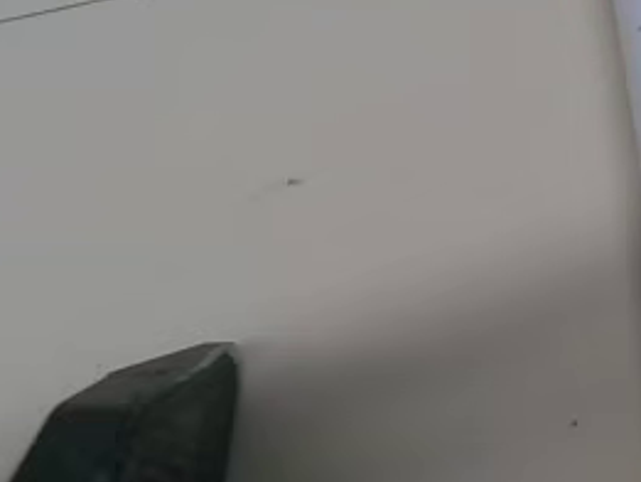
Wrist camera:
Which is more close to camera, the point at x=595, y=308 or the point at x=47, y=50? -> the point at x=595, y=308
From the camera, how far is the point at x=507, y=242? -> 0.117 m
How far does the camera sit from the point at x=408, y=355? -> 0.110 m
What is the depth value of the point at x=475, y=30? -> 0.137 m
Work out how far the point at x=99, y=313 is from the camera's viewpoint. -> 0.117 m
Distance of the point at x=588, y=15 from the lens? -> 0.137 m
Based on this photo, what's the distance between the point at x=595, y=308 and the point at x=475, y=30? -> 0.047 m
